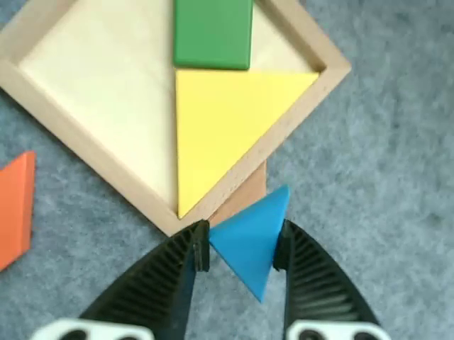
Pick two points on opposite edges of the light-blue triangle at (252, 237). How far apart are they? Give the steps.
True size ≈ 2.4 cm
Edge pixels: (214, 228), (276, 244)
Size in the image = √((276 - 214)² + (244 - 228)²) = 64 px
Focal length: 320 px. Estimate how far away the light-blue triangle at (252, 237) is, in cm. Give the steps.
Depth = focal length × true size / size in the image = 320 × 2.4 / 64 = 12.0 cm
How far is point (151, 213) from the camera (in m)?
0.155
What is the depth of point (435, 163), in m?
0.178
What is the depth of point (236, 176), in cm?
15.7
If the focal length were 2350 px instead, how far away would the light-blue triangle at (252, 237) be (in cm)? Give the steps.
Depth = focal length × true size / size in the image = 2350 × 2.4 / 64 = 88.1 cm
